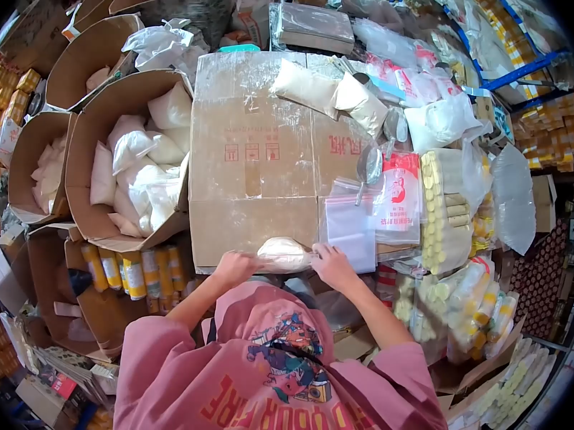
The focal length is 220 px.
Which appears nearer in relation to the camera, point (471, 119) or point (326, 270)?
point (326, 270)

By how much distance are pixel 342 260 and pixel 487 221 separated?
1.225m

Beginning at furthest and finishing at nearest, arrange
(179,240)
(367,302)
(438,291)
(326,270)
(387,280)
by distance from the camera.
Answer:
(387,280), (179,240), (438,291), (326,270), (367,302)

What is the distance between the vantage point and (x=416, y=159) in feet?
2.712

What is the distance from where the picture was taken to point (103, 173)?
2.784 feet

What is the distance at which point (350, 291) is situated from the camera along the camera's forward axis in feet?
1.582

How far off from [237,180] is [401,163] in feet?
2.167

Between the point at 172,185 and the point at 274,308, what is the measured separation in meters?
0.772

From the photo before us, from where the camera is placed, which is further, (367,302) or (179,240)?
(179,240)

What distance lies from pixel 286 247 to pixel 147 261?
716mm

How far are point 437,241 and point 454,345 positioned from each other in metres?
0.597

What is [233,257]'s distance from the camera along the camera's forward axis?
0.503 metres

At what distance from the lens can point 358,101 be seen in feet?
2.513

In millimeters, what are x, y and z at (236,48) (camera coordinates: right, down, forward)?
(-287, -983, 1006)

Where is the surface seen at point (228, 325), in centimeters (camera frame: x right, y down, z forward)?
(-13.6, 26.3, 46.6)

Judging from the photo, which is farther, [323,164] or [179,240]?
[179,240]

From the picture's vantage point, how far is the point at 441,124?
2.464 feet

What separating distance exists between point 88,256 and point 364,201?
1.286 m

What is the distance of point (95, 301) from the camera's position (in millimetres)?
742

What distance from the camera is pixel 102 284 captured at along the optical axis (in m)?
0.782

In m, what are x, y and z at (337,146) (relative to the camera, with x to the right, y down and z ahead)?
(0.198, -0.266, 0.823)

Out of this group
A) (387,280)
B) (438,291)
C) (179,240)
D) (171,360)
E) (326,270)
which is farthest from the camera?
(387,280)

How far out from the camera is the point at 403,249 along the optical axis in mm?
905
